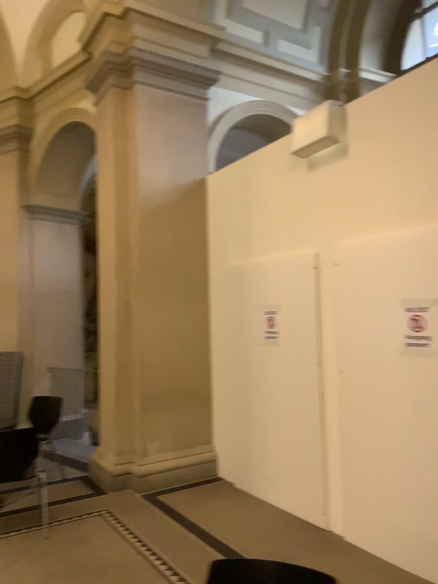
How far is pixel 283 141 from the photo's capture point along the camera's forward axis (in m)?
4.06

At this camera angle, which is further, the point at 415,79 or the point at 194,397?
the point at 194,397

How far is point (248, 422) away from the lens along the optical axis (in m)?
4.49

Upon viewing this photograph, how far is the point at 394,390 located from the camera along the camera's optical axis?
3.10m

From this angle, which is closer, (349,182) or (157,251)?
(349,182)

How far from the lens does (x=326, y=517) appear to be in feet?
11.8

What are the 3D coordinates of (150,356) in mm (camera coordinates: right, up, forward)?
(-681, -644, 4766)

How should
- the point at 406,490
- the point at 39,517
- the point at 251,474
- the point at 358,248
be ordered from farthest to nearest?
the point at 251,474 → the point at 39,517 → the point at 358,248 → the point at 406,490

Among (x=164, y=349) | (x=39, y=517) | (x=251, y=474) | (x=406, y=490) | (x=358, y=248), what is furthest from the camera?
(x=164, y=349)

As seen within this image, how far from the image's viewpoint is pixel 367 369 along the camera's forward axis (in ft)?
10.8

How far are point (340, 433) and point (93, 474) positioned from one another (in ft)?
7.78

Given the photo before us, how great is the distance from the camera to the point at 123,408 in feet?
15.6

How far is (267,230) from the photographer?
430cm

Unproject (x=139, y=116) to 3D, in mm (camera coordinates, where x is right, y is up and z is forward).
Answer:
(-820, 1766, 4930)

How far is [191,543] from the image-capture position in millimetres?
3418

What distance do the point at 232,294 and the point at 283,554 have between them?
2280mm

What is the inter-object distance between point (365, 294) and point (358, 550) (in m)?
1.72

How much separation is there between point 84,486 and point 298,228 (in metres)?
3.01

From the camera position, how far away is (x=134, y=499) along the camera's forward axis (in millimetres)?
4227

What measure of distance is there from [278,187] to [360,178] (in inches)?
35.6

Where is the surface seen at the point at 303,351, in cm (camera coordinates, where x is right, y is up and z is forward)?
(66, -48, 385)

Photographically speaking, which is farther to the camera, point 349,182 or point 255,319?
point 255,319

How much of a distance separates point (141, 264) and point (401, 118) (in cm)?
268
